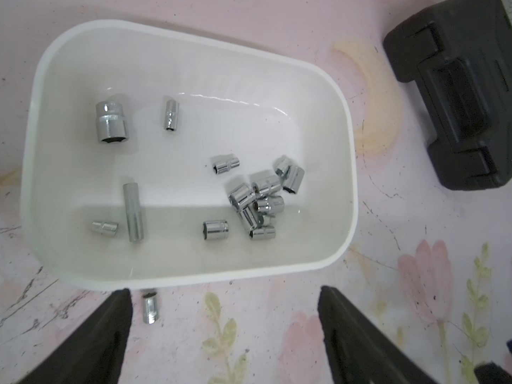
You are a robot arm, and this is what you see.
Query: Does the black case at <453, 48> lie closer than 20 centimetres to the tips of the claw? Answer yes or no.
Result: No.
Query: Which way should I jog the tool to line it up with the chrome socket at <110, 121>, left or right? Reply in plain English.
Result: For the chrome socket at <110, 121>, it's left.
Query: How much more must the gripper move forward for its fingers to be level with the chrome socket at <110, 121>? Reply in plain English.
Result: Close to 12.6 centimetres.
Query: Figure out if the end effector must move up or down in its own image frame to point at the chrome socket at <110, 121>. Reply in plain English.
Result: Move the hand up.
